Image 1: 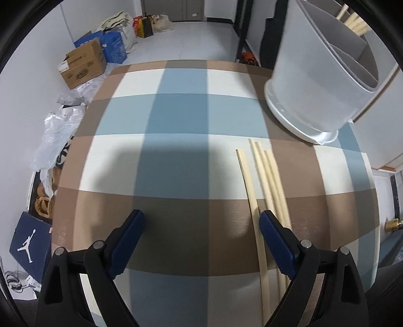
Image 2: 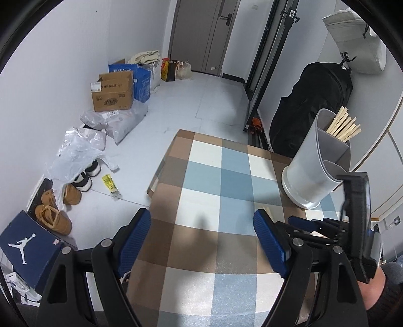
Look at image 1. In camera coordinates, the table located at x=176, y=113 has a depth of 6 inches.
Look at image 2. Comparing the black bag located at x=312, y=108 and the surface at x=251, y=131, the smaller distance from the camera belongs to the black bag located at x=312, y=108.
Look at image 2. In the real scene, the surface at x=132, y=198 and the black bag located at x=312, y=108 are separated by 32 inches, point to point.
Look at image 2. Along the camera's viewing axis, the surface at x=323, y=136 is 8 inches out.
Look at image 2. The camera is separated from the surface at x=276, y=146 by 23 inches.
